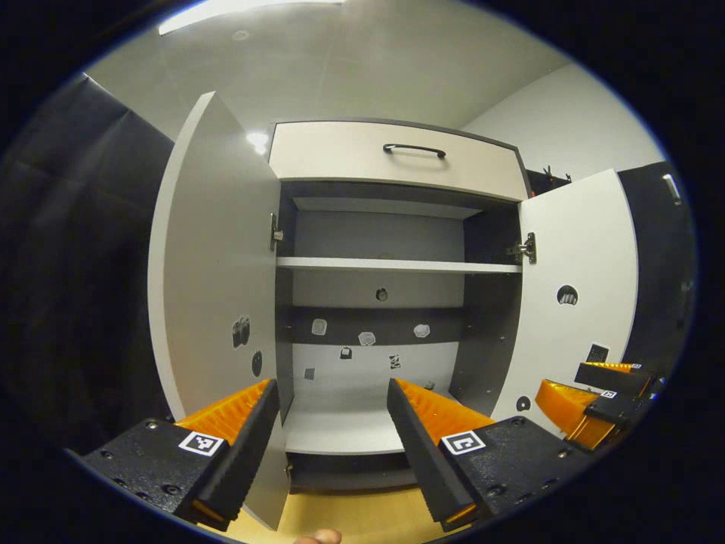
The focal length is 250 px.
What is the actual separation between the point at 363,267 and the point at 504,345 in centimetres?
26.2

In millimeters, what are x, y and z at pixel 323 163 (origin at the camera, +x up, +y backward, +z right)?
(166, -292, -48)

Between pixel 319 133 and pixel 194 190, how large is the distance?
251mm

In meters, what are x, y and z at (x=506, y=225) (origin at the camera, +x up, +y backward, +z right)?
(0.084, -0.335, 0.235)

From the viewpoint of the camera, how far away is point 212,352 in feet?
0.470

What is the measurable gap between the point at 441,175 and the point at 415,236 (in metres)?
0.204

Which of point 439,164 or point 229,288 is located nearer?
point 229,288

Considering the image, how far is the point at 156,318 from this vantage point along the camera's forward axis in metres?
0.093

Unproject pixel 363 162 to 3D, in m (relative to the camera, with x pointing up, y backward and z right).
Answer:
(0.166, -0.293, 0.005)

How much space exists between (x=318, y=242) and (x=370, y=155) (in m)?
0.246

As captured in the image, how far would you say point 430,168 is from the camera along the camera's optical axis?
0.965ft

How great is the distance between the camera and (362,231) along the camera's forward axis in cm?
48.8

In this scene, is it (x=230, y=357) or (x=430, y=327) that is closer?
(x=230, y=357)

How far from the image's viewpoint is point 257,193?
227mm

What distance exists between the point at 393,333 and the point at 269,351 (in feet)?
0.919

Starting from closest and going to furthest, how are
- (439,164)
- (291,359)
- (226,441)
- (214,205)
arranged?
(226,441) → (214,205) → (439,164) → (291,359)

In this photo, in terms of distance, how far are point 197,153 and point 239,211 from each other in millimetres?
83

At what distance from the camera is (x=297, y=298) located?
49.2 cm

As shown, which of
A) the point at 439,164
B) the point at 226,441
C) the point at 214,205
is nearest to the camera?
the point at 226,441

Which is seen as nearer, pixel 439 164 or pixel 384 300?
pixel 439 164

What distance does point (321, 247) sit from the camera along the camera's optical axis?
1.596ft

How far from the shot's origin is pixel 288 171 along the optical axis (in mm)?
292

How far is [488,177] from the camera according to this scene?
0.294 m
